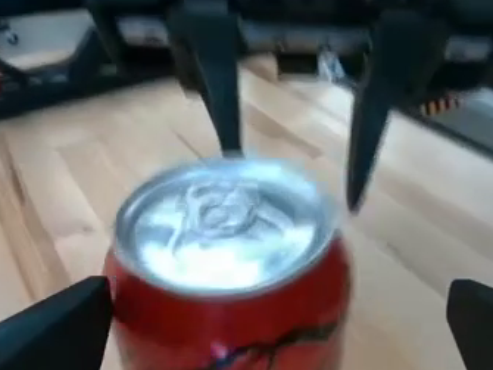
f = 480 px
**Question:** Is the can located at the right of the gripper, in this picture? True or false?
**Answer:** false

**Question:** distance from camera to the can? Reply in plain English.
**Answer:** The can lies at roughly 4 inches from the camera.

